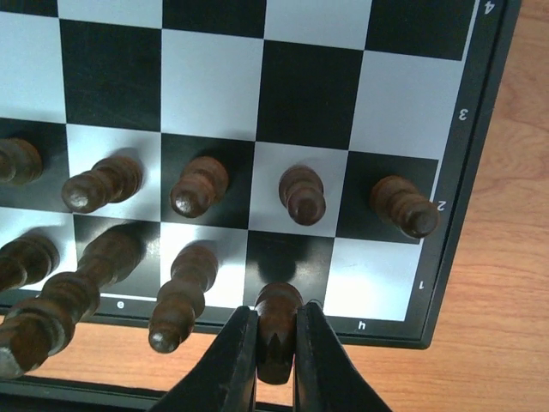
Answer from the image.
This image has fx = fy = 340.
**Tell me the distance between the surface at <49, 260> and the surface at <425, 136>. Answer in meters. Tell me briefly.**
The Euclidean distance from the surface at <49, 260> to the surface at <425, 136> measures 0.139 m.

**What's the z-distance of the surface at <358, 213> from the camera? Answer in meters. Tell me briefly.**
The estimated depth of the surface at <358, 213> from the camera is 0.120 m.

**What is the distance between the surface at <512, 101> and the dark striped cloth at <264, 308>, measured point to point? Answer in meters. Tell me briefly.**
I can't answer that: there isn't a dark striped cloth in the photo.

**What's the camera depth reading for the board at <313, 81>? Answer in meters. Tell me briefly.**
Seen from the camera, the board at <313, 81> lies at a depth of 0.107 m.

